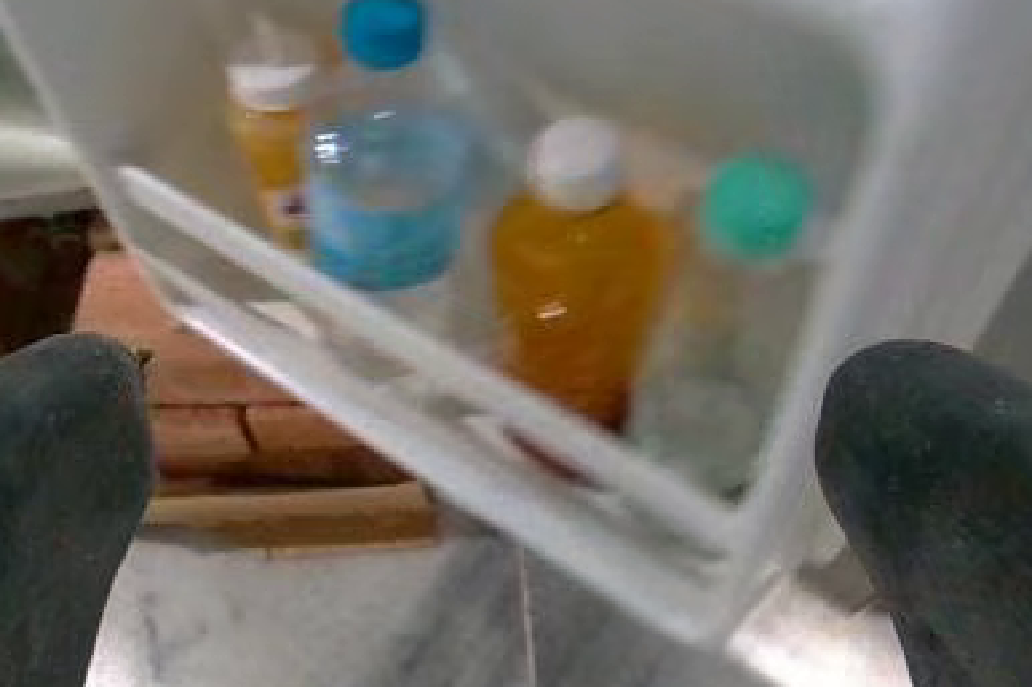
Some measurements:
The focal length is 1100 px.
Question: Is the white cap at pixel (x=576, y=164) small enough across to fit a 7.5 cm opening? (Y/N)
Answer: Y

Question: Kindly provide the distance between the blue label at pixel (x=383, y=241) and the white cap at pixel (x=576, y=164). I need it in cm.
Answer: ~9.4 cm

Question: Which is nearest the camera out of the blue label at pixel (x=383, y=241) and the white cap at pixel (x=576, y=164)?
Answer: the white cap

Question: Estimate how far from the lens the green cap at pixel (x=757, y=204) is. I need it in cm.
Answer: ~32.4 cm

